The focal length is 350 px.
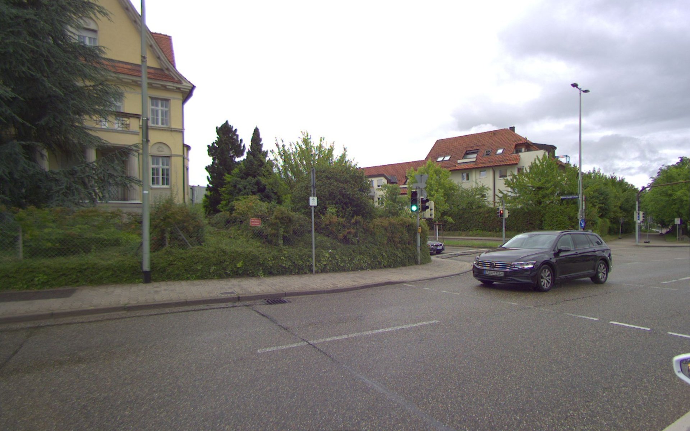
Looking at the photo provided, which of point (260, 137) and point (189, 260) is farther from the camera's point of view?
point (260, 137)

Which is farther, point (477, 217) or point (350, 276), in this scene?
point (477, 217)

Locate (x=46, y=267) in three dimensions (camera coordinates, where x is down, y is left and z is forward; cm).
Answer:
(100, 633, 745)

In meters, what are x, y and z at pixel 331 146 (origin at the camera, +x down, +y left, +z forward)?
(-3.36, 0.79, 17.14)

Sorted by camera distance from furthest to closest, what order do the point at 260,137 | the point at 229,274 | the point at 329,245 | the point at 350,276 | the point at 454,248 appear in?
the point at 454,248
the point at 260,137
the point at 329,245
the point at 350,276
the point at 229,274

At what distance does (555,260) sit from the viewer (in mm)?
8969

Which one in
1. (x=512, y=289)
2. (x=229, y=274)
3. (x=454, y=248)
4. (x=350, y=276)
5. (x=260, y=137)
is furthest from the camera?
(x=454, y=248)

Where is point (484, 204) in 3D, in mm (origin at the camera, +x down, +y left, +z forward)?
(-1578, -16391, 42231)

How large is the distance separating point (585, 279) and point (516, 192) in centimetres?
2907

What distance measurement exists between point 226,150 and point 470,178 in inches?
1414

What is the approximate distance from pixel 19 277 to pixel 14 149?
166 inches

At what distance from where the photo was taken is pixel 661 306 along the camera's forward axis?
21.8 ft

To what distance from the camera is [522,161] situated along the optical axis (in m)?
44.4

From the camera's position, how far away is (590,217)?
3544cm

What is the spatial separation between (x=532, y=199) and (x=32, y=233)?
3839cm

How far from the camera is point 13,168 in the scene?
972 centimetres

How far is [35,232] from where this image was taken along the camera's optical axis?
312 inches

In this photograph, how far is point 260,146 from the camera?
20148mm

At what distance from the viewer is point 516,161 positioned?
147 ft

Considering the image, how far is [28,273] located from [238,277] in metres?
4.21

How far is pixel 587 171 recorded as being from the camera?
164 feet

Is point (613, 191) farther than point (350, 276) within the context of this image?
Yes

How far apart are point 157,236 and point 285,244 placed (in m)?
3.55
